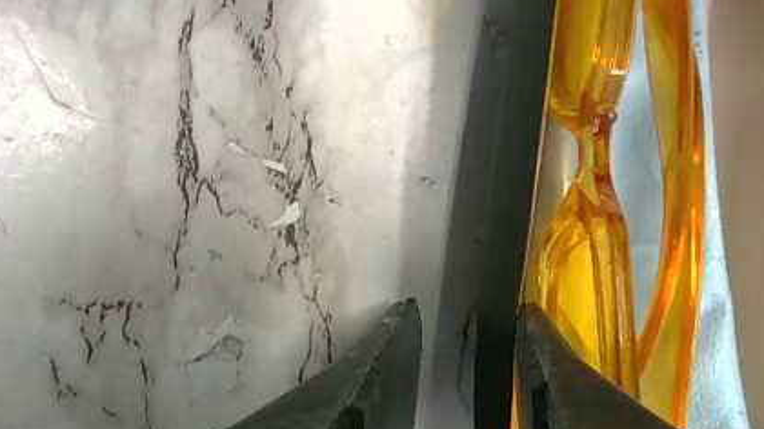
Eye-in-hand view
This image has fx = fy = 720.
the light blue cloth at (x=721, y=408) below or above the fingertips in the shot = below
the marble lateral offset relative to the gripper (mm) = 45 left
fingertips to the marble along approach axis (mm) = 25
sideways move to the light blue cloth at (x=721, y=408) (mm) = 61 right
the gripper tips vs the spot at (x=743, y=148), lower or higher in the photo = lower
